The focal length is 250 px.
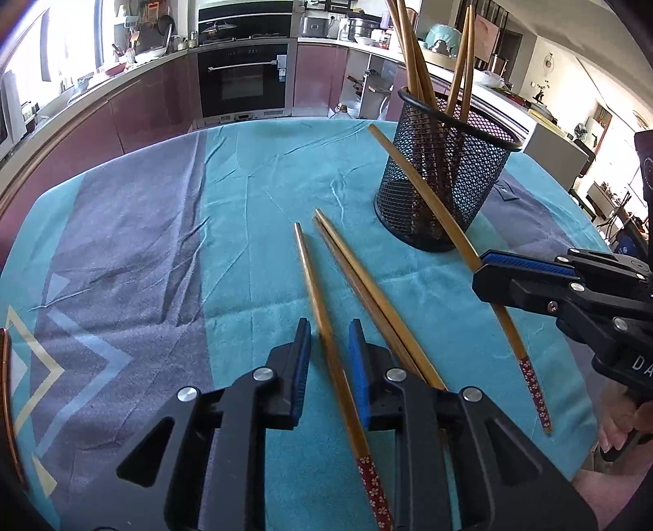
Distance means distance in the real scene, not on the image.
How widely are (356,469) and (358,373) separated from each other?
0.175 feet

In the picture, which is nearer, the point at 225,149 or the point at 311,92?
the point at 225,149

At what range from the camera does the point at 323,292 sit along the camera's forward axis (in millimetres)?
141

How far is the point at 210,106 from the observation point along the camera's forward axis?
164.6cm

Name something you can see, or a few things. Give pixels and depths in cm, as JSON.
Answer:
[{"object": "worktop", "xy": [253, 245], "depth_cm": 15.5}]

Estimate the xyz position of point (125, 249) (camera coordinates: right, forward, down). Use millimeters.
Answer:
(-147, 139, -11)

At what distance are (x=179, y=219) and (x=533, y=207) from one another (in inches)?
15.38

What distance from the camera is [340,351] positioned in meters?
0.121

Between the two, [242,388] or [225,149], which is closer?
[242,388]

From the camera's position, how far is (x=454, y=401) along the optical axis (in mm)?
64

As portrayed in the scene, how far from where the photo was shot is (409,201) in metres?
0.156

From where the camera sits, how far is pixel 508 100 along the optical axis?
58.6 cm

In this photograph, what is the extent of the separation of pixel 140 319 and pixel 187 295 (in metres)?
0.035

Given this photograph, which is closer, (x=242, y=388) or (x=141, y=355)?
(x=242, y=388)

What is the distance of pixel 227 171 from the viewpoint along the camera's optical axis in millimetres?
200

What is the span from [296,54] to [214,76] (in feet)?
2.232

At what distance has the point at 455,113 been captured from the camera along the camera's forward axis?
0.484 ft

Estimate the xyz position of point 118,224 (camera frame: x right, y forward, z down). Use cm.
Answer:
(-17.2, 15.1, -3.3)
